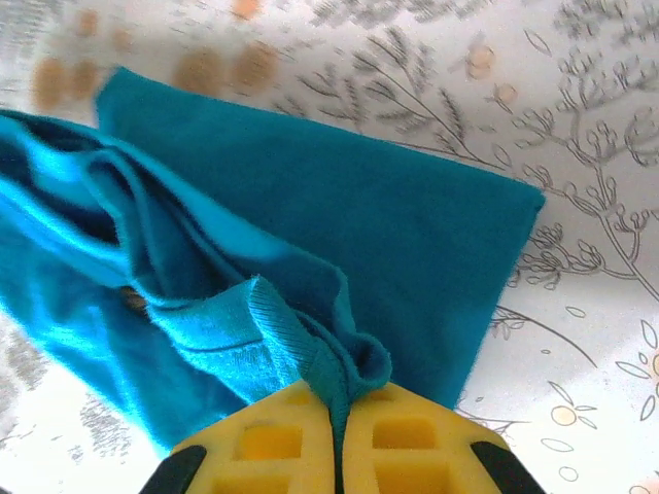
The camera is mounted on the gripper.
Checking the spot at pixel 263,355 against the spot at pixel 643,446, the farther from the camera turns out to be the spot at pixel 643,446.
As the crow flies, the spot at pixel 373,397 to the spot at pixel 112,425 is twenty-six centimetres.
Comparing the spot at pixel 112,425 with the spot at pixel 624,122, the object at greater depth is the spot at pixel 112,425.
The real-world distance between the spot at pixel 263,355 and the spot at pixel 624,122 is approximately sixteen centimetres.
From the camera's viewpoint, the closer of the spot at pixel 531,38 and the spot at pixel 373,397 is the spot at pixel 373,397.
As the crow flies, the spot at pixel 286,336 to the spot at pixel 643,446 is fifteen centimetres.
